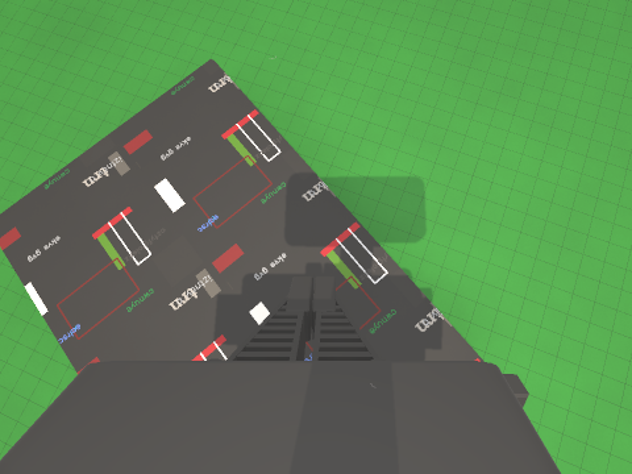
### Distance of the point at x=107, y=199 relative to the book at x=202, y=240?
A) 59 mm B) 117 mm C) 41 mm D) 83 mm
A

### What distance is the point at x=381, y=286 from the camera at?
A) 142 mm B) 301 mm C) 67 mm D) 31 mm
A

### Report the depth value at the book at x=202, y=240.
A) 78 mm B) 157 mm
B

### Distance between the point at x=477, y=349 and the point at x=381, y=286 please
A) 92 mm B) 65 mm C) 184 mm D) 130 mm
B

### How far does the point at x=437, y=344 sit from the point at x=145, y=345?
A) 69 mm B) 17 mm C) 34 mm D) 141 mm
D

